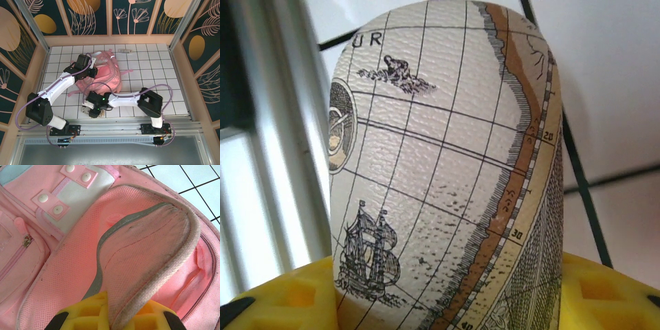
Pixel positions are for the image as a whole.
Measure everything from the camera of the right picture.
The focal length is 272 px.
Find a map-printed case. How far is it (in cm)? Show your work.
Location: (440, 173)
Opposite edges: (329, 165), (561, 165)
Size in the image = 561 - 329 = 232 px
Physical size: about 5.9 cm
Depth = focal length * physical size / size in the image = 272 * 5.9 / 232 = 6.9 cm
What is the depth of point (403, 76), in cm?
6.6
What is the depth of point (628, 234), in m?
0.11
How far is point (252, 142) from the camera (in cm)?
14.1
